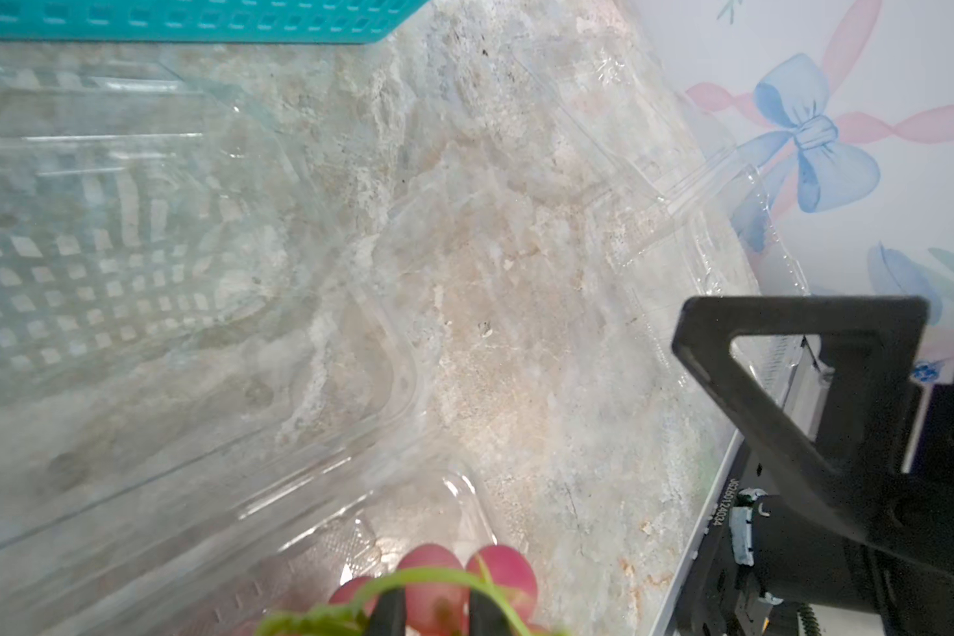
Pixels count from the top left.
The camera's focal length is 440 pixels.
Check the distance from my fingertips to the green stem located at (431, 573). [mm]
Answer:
5 mm
